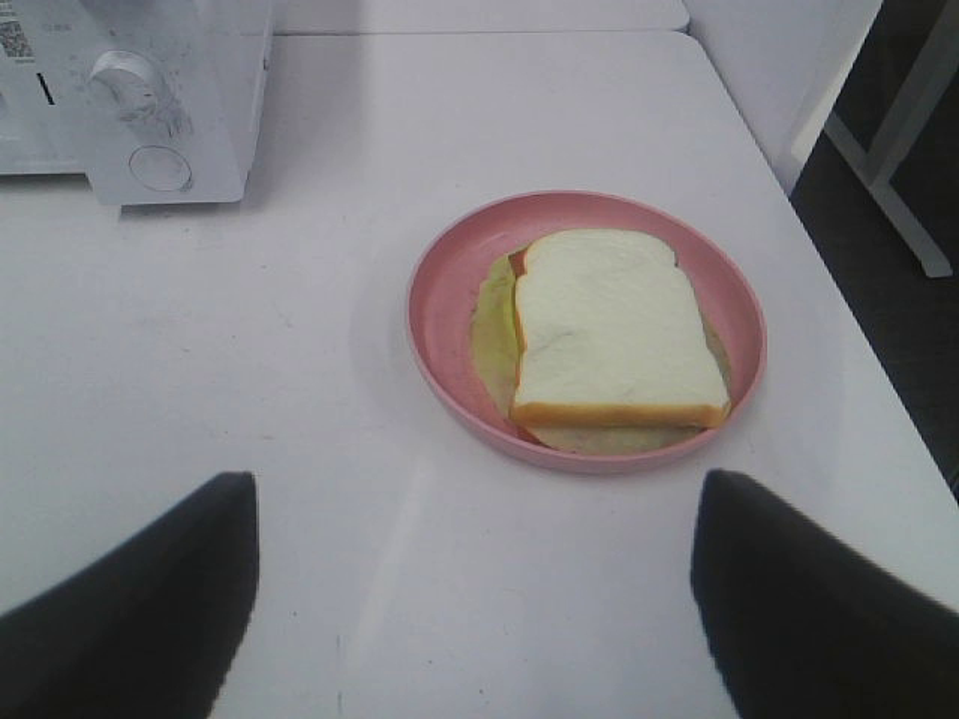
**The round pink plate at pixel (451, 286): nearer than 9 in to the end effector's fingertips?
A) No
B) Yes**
A

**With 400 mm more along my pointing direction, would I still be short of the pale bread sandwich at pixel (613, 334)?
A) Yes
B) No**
B

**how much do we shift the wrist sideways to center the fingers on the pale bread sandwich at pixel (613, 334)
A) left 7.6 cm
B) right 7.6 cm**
B

